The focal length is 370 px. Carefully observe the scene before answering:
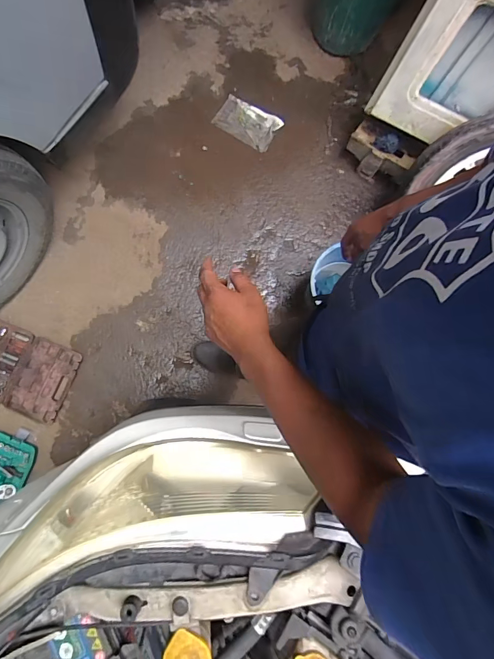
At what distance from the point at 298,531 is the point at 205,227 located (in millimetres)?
1216

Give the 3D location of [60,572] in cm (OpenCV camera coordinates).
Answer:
(-23.2, 29.5, 45.7)

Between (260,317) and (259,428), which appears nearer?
(260,317)

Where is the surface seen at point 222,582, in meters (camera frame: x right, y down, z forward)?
(-0.036, 0.326, 0.512)

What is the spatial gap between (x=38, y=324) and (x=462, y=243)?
1554mm

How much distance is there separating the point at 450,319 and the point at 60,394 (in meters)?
1.408

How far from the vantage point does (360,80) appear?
1603 millimetres

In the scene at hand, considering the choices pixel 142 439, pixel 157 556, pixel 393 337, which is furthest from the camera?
pixel 142 439

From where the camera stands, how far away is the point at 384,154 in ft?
4.790

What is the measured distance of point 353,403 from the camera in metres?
0.432

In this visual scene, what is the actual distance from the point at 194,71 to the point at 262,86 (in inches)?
12.65

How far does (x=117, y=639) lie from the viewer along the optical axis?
54.1 centimetres

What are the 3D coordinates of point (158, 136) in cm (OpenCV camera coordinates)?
(-38.5, -83.7, 149.2)

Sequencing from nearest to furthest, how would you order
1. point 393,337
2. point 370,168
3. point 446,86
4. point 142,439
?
point 393,337
point 142,439
point 446,86
point 370,168

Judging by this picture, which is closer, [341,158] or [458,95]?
[458,95]

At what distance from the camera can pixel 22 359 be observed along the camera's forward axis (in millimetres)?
1334

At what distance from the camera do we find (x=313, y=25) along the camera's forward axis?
1.603m

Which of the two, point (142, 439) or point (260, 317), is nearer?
point (260, 317)

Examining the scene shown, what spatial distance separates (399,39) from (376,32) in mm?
95

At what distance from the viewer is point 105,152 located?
155.3cm

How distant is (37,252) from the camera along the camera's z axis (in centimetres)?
133.0

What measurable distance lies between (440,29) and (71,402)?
170.4 cm

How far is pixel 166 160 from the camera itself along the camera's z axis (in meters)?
1.507
